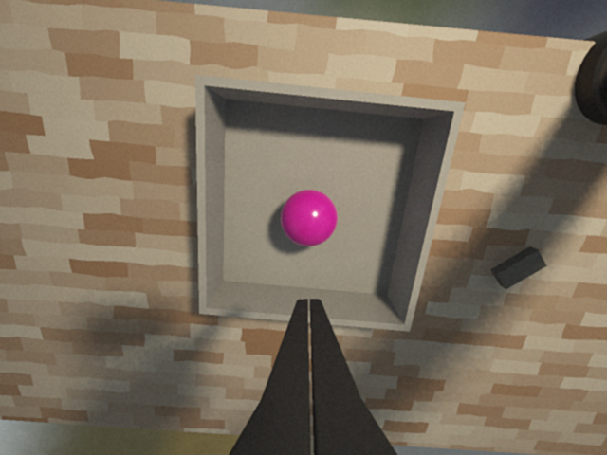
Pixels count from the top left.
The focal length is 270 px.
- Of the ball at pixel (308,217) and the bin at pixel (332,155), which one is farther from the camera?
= bin
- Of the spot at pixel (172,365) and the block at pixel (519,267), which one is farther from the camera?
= spot at pixel (172,365)
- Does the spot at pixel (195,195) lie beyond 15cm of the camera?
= Yes
